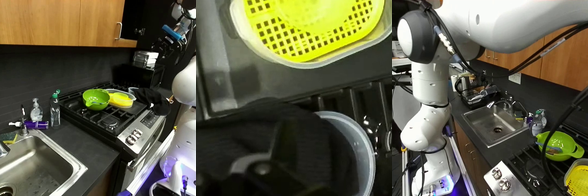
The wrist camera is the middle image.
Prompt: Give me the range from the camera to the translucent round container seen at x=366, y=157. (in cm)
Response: 53.4

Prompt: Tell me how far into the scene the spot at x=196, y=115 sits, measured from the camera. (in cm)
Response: 50.6

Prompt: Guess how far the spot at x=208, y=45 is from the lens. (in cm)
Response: 51.4

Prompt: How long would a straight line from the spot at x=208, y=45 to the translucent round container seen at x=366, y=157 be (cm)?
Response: 26.6

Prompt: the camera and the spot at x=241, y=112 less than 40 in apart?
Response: Yes

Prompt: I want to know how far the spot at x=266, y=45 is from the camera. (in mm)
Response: 517

